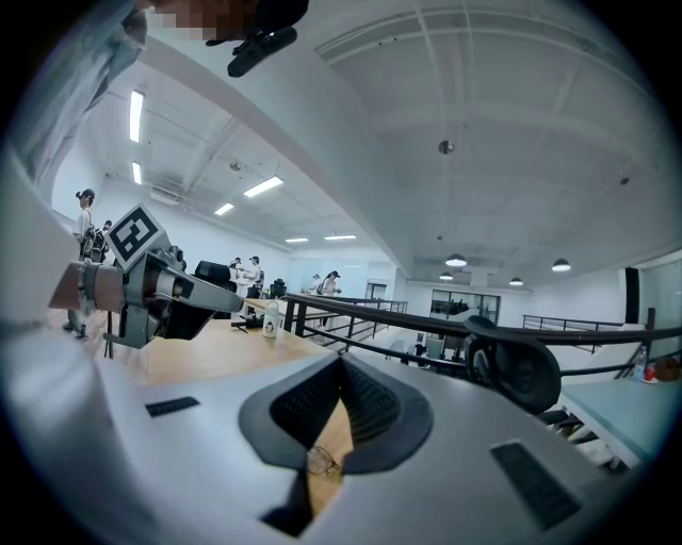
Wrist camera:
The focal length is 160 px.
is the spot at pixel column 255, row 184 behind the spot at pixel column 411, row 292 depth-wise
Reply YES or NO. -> NO.
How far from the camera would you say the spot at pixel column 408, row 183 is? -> ~2.89 meters.
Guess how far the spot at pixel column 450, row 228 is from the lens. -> ~4.00 meters.
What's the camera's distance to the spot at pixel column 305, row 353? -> ~0.75 meters.
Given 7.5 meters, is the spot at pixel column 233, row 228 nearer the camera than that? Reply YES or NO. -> YES.
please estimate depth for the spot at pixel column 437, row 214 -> ~3.61 meters.
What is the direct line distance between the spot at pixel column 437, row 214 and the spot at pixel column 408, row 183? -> ~1.32 meters.
